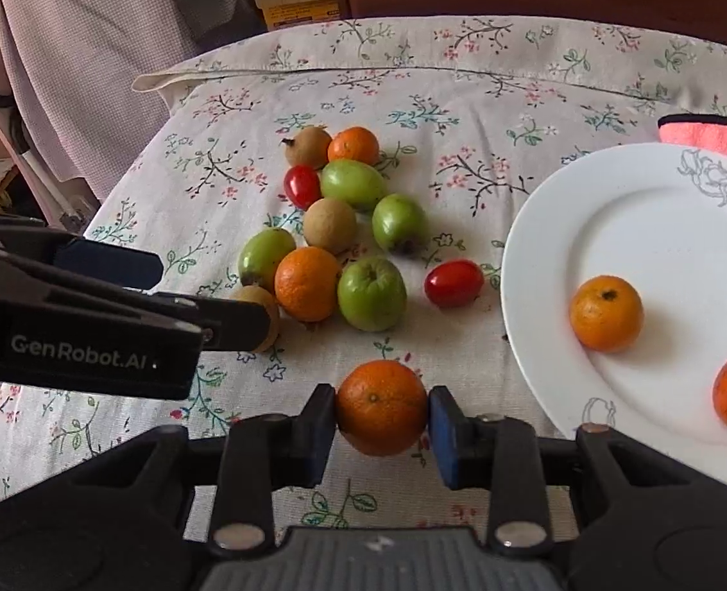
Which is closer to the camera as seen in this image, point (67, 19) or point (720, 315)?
point (720, 315)

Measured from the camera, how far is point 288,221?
265 mm

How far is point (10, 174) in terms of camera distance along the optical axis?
66.7cm

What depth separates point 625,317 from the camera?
167mm

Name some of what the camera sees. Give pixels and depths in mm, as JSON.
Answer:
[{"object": "white plate", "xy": [674, 187], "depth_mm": 221}, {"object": "loose orange", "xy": [382, 416], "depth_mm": 131}]

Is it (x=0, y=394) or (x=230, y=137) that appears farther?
(x=230, y=137)

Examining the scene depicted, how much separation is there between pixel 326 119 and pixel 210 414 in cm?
21.8

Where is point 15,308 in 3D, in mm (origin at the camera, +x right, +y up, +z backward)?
(-76, -3, -84)

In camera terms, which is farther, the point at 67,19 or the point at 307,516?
the point at 67,19

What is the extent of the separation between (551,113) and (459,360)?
0.201 metres

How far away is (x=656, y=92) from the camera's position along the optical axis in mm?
303

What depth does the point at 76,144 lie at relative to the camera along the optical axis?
1.787ft

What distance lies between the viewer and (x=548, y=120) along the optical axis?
0.949ft

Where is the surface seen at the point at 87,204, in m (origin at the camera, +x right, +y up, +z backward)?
(-0.487, 0.157, -0.732)

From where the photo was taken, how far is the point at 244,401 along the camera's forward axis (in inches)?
8.01

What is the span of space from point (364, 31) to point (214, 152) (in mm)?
163

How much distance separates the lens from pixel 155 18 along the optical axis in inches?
17.97

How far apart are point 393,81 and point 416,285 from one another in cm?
20.2
